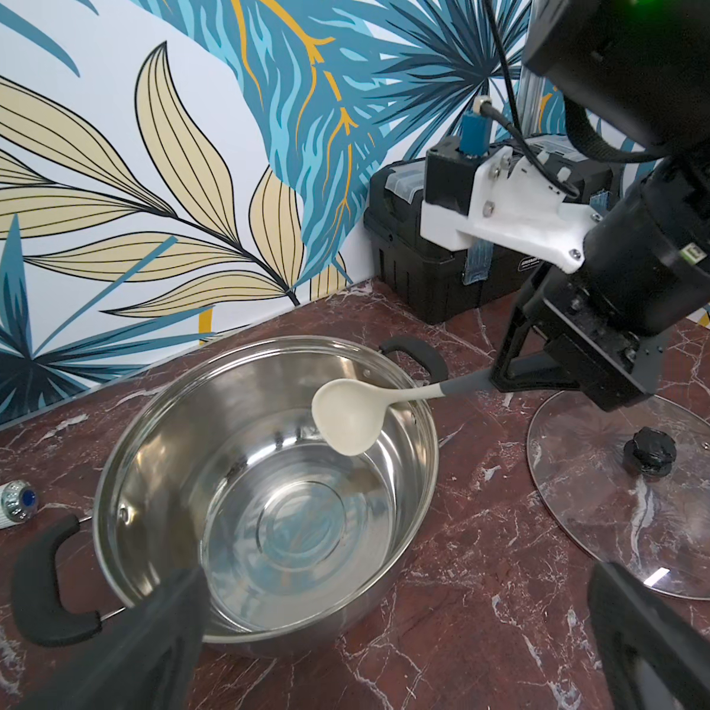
**left or right to line up w/ the steel pot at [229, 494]?**
left

**Left or right of the gripper: the spoon?**
left

**Along the direction of approach, how far does the steel pot lie ahead of the tips (millimetres)?**
245 mm

**how far forward must the claw go to be level with the spoon
Measure in millimetres.**
280 mm

